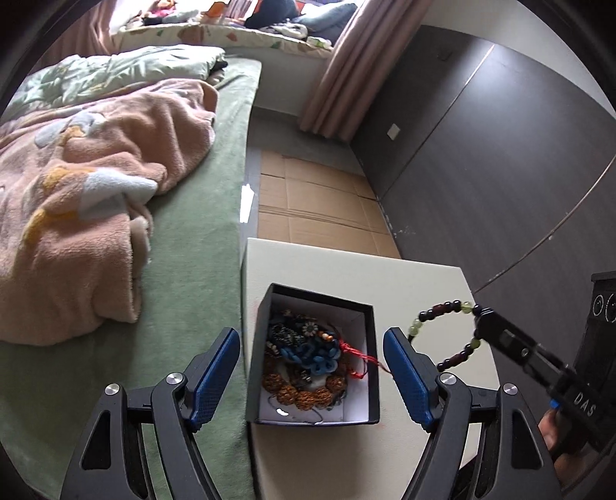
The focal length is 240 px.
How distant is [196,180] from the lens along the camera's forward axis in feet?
1.01

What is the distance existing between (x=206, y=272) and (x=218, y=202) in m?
0.11

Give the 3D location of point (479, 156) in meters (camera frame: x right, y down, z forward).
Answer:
(0.665, -0.437, 0.680)

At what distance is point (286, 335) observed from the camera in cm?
21.0

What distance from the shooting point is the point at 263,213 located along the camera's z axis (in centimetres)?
94.2

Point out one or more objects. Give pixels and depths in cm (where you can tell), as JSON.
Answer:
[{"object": "dark wardrobe wall", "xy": [481, 153], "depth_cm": 66.6}, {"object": "black jewelry box", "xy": [372, 368], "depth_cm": 19.5}, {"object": "green sheet", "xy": [200, 269], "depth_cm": 24.0}, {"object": "white table", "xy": [385, 269], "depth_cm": 35.2}, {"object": "pink blanket", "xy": [77, 215]}]

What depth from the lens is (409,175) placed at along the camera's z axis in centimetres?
107.3

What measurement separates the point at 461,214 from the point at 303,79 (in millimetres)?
1278

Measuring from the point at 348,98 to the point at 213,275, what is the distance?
59.10 inches

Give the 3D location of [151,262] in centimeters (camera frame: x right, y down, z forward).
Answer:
(-17.4, -0.6, 21.8)

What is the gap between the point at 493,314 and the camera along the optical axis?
0.365 feet

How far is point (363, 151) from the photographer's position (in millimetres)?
1482

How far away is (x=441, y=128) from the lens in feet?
2.77

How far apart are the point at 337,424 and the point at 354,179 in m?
1.40

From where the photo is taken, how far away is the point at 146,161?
0.794ft

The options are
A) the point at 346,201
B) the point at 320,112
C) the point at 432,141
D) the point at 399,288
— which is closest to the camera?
the point at 399,288

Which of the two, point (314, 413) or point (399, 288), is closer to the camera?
point (314, 413)

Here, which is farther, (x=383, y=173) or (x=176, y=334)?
(x=383, y=173)
